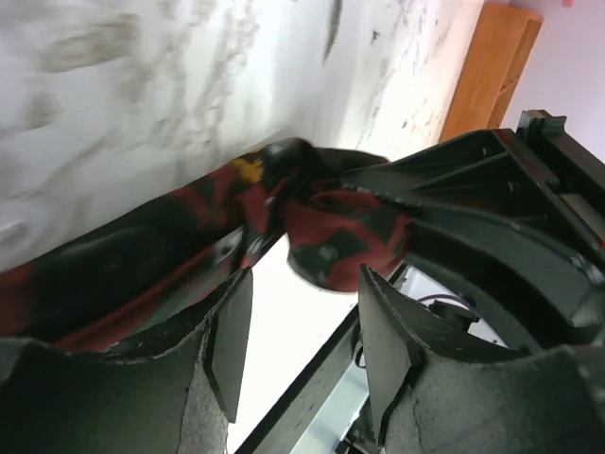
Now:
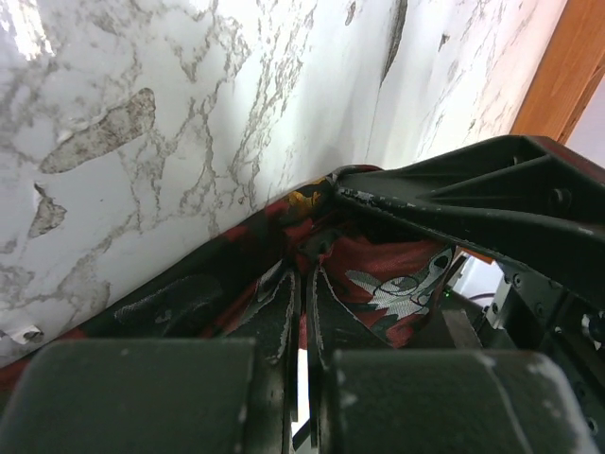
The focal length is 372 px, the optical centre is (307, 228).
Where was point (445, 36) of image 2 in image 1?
[376, 32]
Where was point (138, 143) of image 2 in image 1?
[120, 62]
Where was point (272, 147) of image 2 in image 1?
[234, 98]
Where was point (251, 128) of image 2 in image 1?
[217, 75]
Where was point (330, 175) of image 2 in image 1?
[283, 139]
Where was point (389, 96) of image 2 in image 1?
[332, 77]
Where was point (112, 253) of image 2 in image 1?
[93, 167]
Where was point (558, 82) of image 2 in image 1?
[474, 97]
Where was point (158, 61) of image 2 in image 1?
out of view
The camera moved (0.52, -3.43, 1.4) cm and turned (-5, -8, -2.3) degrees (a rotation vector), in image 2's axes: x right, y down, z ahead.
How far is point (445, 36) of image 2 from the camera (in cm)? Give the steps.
Same point in image 1: (376, 32)
Lens distortion: small
Without the rotation = (376, 32) rotated by (5, 8, 2.3) degrees = (446, -16)
Parallax in y = -16 − 36 = -52 px
Pixels from centre = -16 − 228 = -244 px
Depth = (focal length × move down − pixels from centre × move ahead) ÷ parallax = (372 × (-3.43) − (-244) × 1.4) ÷ (-52) = (-1275.96 − (-341.6)) ÷ (-52) = -934.36 ÷ (-52) = 18.0 cm
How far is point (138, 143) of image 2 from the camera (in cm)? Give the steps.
Same point in image 1: (120, 62)
Lens distortion: small
Without the rotation = (120, 62) rotated by (5, 8, 2.3) degrees = (182, 26)
Parallax in y = 26 − 143 = -117 px
Pixels from centre = 26 − 228 = -202 px
Depth = (focal length × move down − pixels from centre × move ahead) ÷ parallax = (372 × (-3.43) − (-202) × 1.4) ÷ (-117) = (-1275.96 − (-282.8)) ÷ (-117) = -993.16 ÷ (-117) = 8.5 cm
